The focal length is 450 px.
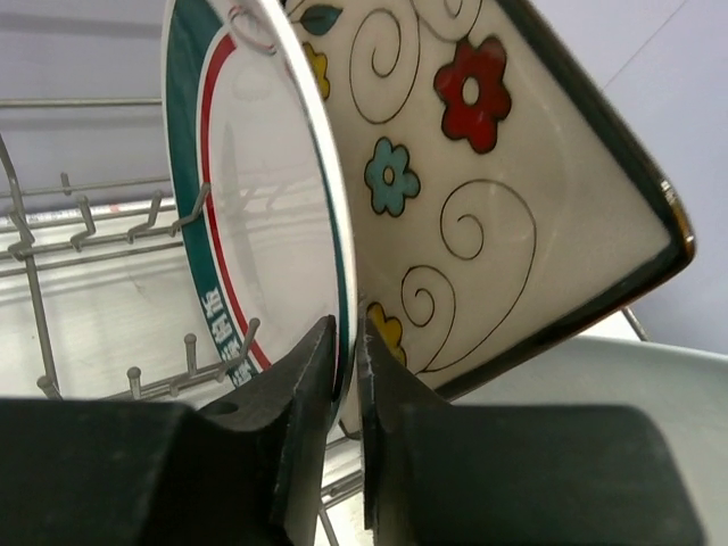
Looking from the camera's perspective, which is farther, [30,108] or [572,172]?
[30,108]

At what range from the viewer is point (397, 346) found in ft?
0.693

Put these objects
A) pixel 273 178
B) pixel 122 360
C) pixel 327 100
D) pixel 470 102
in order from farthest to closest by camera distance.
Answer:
pixel 122 360 > pixel 327 100 > pixel 273 178 > pixel 470 102

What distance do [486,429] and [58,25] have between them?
0.913 feet

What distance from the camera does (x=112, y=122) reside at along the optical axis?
0.894 ft

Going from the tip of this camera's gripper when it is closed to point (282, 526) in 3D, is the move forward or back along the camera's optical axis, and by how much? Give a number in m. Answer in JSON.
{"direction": "back", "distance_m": 0.080}

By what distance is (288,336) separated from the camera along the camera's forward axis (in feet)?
0.709

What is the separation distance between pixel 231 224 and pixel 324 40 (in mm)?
105

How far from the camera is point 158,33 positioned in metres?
0.240

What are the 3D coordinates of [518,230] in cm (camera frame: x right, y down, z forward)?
(5.1, -1.6, 14.7)

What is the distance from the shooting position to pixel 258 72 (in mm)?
167

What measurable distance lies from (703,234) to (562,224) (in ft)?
1.391

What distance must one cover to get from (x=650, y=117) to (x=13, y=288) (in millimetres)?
576

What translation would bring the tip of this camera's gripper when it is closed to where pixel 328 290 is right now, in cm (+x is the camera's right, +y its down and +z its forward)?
(-0.8, -1.2, 2.8)

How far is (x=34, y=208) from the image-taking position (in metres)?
0.286

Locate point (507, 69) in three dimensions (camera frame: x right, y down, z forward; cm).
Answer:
(4.4, -6.5, 13.7)

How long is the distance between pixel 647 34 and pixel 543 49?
43.0cm

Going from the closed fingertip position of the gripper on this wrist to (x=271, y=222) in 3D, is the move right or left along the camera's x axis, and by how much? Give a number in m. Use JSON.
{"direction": "left", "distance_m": 0.037}

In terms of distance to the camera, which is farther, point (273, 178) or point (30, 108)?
point (30, 108)

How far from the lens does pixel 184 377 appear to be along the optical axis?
260 mm

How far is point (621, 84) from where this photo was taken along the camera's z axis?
479 mm

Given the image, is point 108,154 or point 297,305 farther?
point 108,154

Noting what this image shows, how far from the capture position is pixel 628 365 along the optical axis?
17.5 cm

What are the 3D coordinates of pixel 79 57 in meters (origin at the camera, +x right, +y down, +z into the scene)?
(-0.151, -0.118, 0.233)

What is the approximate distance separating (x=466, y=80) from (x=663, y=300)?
457 millimetres

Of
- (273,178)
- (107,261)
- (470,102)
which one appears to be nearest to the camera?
(470,102)

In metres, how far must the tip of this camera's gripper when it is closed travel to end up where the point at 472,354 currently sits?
0.053
